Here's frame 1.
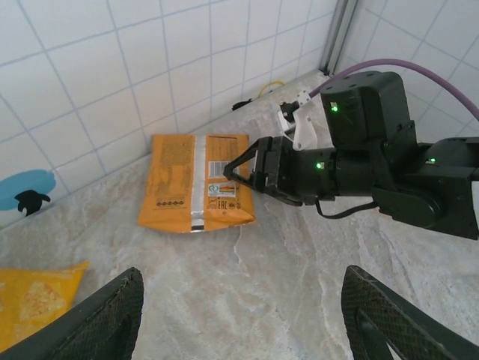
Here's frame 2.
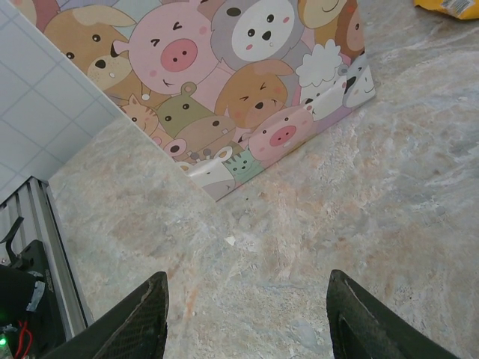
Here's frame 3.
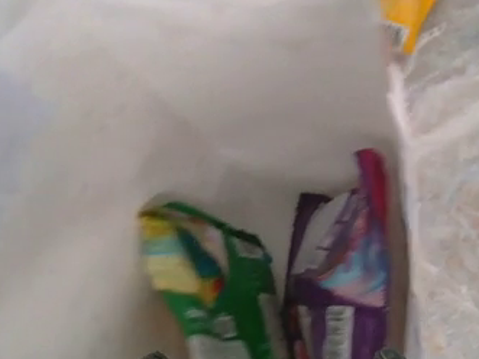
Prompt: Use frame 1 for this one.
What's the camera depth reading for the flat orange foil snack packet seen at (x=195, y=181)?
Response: about 415 millimeters

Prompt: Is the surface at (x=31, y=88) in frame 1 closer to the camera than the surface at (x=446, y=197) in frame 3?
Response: yes

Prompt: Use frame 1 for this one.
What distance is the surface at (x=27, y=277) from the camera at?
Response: about 333 millimeters

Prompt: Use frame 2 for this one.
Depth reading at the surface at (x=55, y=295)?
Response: about 357 millimeters

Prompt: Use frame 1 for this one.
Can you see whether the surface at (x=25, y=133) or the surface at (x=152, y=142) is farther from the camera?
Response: the surface at (x=152, y=142)

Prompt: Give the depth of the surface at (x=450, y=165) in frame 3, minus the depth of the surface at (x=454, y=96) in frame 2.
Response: 134 millimeters

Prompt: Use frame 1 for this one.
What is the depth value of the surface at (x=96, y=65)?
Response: about 355 millimeters

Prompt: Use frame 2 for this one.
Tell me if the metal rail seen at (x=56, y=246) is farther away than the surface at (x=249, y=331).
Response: yes

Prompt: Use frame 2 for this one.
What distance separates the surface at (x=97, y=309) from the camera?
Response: about 315 millimeters

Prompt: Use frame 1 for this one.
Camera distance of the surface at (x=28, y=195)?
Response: about 415 millimeters

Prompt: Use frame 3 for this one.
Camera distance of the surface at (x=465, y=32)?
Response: about 427 millimeters

